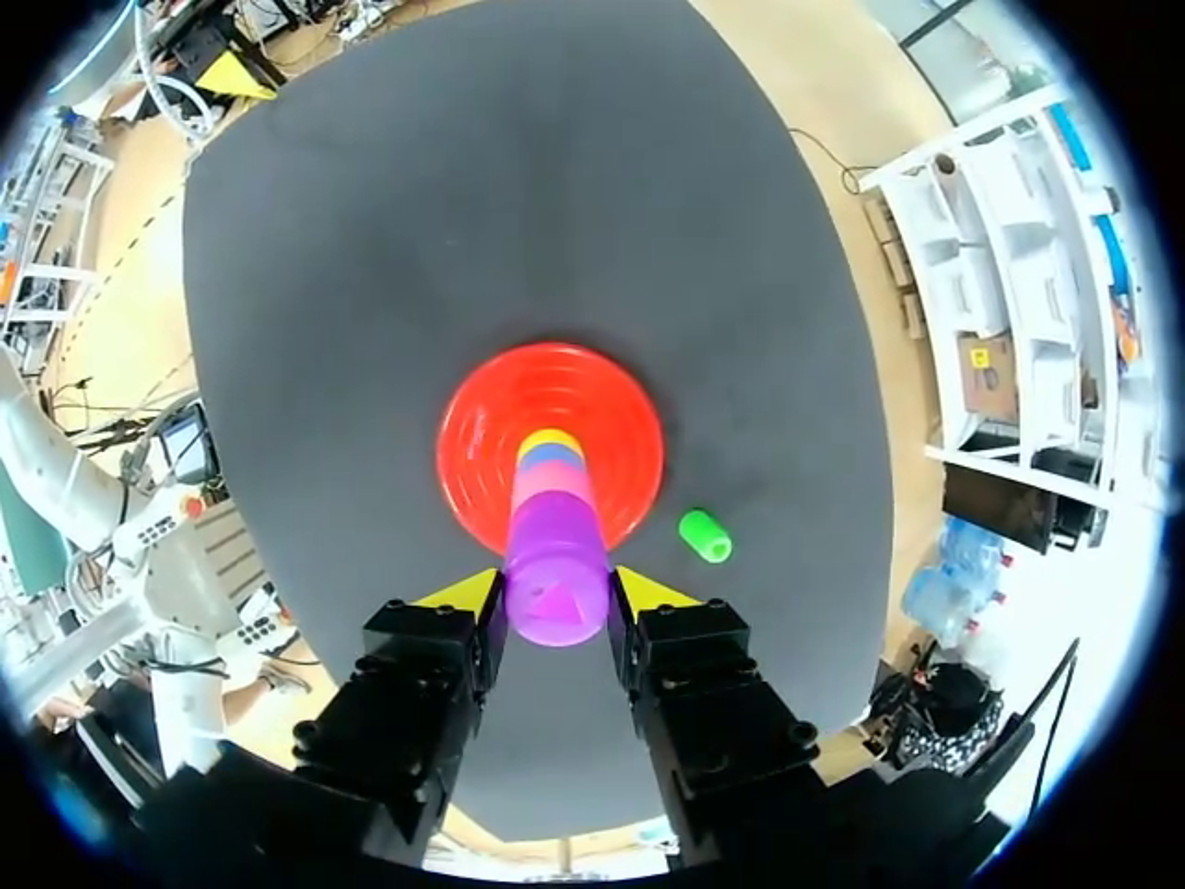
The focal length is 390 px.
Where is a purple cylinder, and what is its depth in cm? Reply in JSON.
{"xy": [558, 563], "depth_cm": 10.1}
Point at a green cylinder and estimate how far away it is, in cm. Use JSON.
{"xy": [700, 532], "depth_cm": 28.6}
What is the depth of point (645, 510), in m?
0.288
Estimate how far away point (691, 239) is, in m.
0.279
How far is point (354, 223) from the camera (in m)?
0.261
